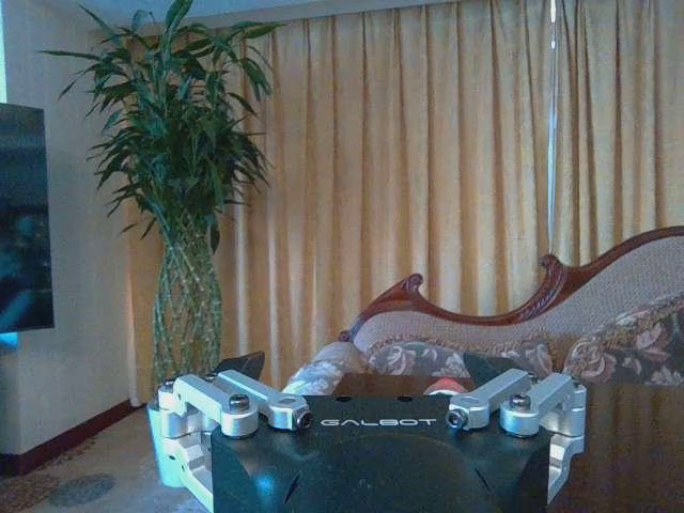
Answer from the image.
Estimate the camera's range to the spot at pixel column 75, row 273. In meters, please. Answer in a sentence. That's 2.25 m.
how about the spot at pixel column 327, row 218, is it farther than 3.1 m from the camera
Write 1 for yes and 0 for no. 0
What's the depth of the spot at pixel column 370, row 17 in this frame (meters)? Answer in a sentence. It's roughly 2.36 m from the lens.
